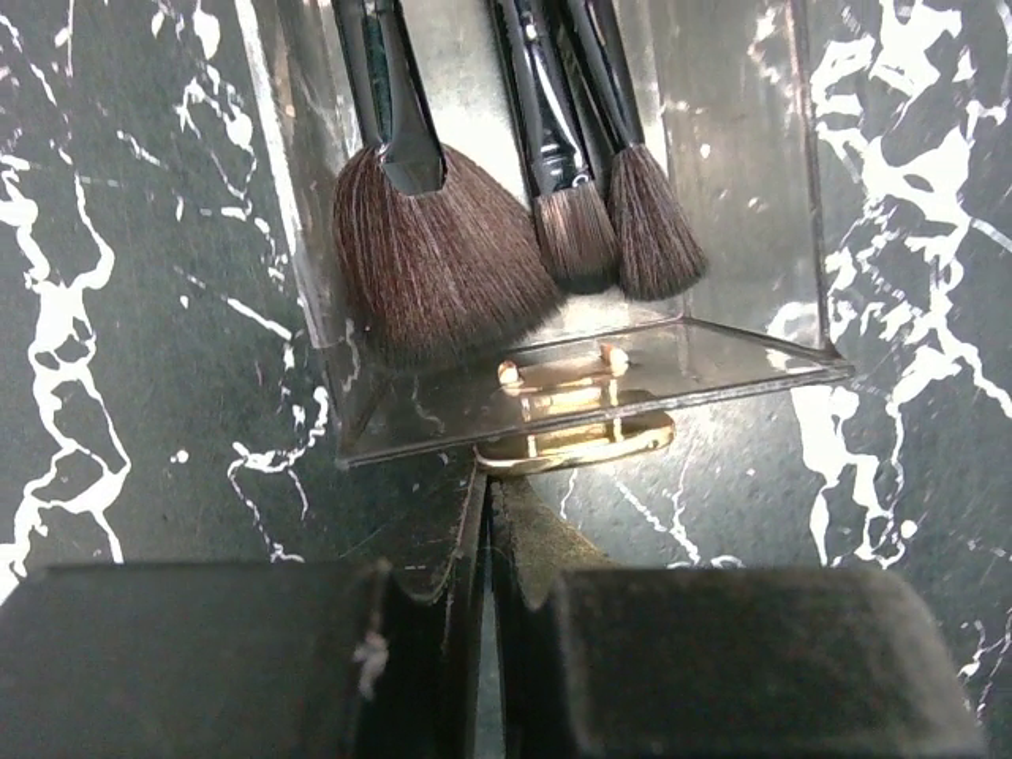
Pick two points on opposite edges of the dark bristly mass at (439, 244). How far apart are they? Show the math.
Real size ≈ 4.3 cm
Endpoints: (347, 281), (525, 211)
Size in pixels = √((525 − 347)² + (281 − 211)²) = 191 px
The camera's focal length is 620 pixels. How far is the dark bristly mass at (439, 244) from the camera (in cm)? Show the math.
Distance from the camera = focal length × real size ÷ size in pixels = 620 × 4.3 ÷ 191 = 14.0 cm
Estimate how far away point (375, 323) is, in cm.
13.7
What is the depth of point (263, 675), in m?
0.030
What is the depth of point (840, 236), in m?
0.158
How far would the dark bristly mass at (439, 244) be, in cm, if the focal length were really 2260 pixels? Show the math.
Distance from the camera = focal length × real size ÷ size in pixels = 2260 × 4.3 ÷ 191 = 50.9 cm
